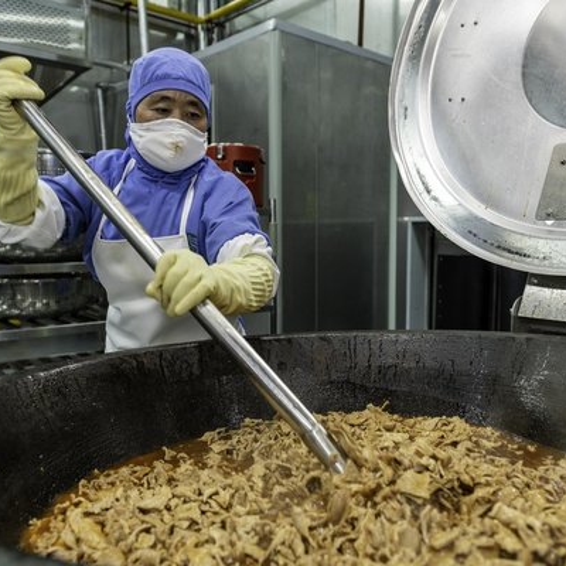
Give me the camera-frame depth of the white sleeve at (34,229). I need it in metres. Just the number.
1.48

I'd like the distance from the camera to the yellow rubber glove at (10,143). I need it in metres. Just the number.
1.37

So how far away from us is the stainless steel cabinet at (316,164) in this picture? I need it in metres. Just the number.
3.25

